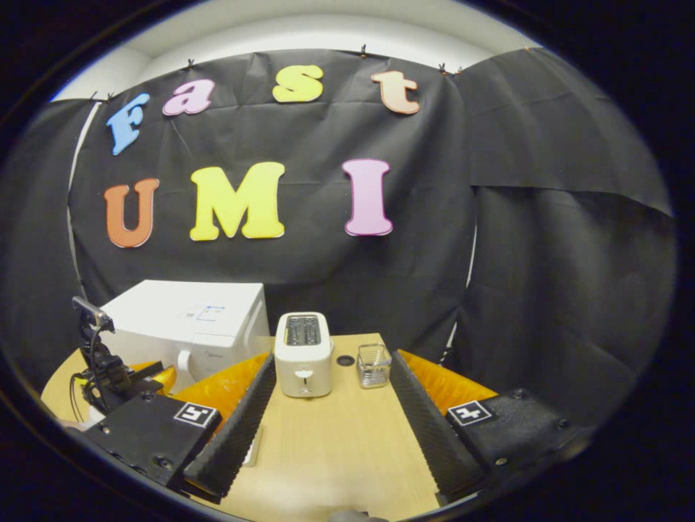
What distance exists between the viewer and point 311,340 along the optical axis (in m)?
0.48

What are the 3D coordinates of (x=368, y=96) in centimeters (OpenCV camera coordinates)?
(10.1, -72.2, 68.2)

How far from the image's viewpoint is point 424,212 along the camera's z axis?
808mm

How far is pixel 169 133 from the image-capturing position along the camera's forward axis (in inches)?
22.29

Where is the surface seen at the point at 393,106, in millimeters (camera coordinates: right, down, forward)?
(197, -680, 697)

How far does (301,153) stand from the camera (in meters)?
0.72

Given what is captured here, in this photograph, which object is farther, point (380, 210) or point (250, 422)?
point (380, 210)

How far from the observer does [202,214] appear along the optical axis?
2.260 feet

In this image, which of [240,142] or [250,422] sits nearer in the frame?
[250,422]

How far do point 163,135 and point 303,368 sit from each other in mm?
1043

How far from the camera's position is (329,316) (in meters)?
0.83

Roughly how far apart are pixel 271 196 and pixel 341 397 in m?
0.72

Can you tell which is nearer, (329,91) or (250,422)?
(250,422)

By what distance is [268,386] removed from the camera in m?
0.12

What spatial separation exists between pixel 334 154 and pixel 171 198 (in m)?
0.62

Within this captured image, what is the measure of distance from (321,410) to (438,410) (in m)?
0.47

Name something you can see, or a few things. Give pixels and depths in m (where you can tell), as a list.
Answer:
- small wire basket (373, 365)
- white toaster (303, 352): 0.426 m
- microwave (187, 322): 0.352 m
- table (329, 449)
- dark disc (345, 360): 0.606 m

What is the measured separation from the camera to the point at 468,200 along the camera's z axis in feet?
2.58
